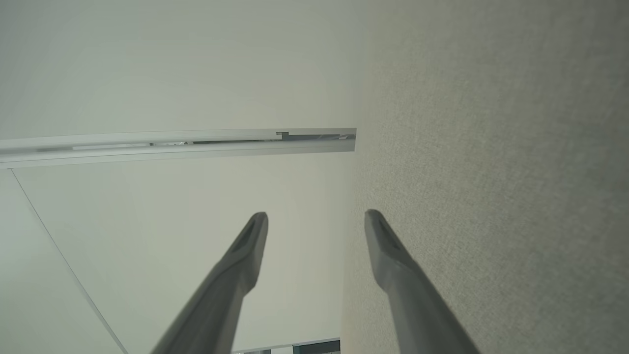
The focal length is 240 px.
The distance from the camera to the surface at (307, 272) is 34.1 inches.
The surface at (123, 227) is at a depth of 29.1 inches.
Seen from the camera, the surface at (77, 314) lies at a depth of 32.3 inches.
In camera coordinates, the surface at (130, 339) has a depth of 35.5 inches.
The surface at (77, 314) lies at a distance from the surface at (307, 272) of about 32.7 inches.
